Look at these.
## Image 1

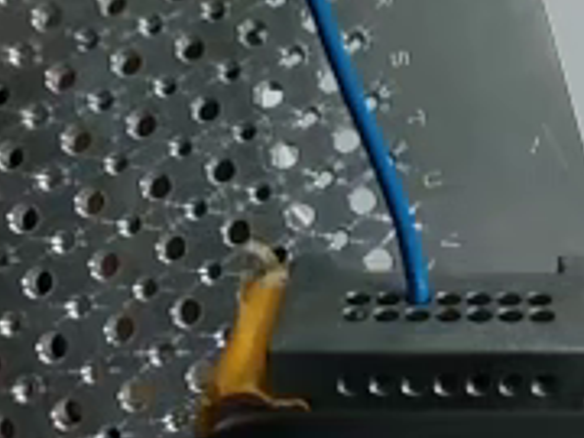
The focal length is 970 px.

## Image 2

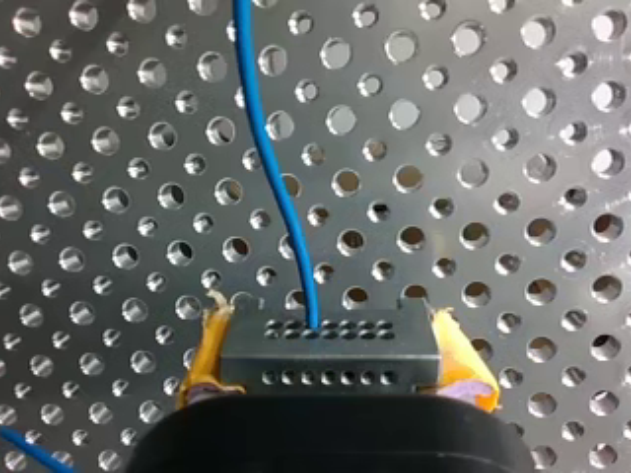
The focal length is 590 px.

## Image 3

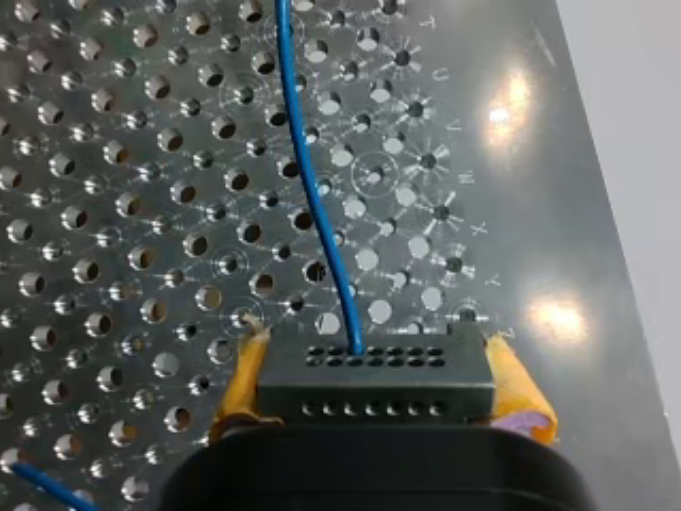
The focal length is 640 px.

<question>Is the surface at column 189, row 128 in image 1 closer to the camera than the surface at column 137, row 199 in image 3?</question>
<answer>Nope.</answer>
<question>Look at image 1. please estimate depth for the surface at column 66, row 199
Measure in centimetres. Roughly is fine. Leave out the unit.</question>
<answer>31</answer>
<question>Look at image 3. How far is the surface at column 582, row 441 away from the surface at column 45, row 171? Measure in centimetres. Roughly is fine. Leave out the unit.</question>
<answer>22</answer>
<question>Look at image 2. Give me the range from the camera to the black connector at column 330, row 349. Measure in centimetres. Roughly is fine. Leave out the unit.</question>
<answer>12</answer>
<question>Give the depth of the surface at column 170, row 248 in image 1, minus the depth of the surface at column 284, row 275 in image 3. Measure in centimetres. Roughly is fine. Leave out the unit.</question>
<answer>7</answer>
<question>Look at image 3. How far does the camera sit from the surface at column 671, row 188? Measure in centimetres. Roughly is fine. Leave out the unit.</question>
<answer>24</answer>
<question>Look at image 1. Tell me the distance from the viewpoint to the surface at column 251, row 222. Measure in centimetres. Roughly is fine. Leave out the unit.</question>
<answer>31</answer>
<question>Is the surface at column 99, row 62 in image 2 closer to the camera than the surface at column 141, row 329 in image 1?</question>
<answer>Yep.</answer>
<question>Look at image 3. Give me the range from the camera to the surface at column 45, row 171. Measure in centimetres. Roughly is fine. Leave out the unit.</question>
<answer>24</answer>
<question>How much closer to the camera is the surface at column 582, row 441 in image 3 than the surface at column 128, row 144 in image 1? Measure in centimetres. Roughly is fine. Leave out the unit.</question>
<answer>8</answer>
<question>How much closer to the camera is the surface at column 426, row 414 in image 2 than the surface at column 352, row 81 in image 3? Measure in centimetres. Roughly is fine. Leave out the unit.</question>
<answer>16</answer>
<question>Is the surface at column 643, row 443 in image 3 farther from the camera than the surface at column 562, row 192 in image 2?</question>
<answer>Yep.</answer>
